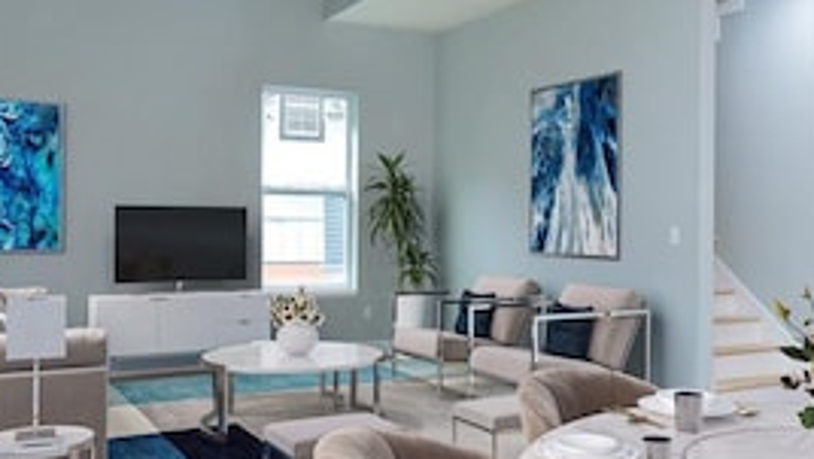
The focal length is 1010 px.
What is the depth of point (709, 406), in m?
2.620
